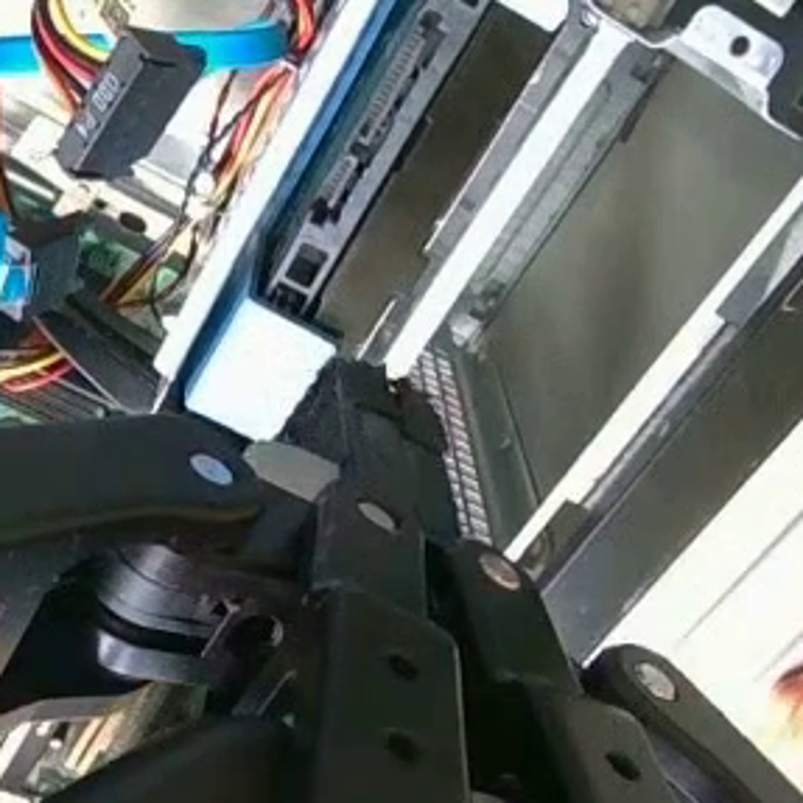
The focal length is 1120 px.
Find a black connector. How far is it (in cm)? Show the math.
Location: (152, 71)
Edges: (88, 178), (172, 36)
Apparent size = √((172 − 88)² + (178 − 36)²) = 165 px
True size ≈ 2.5 cm
Depth = focal length × true size / apparent size = 1120 × 2.5 / 165 = 17.0 cm
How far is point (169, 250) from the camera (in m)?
0.296
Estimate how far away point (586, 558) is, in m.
0.215
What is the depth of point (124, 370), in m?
0.291
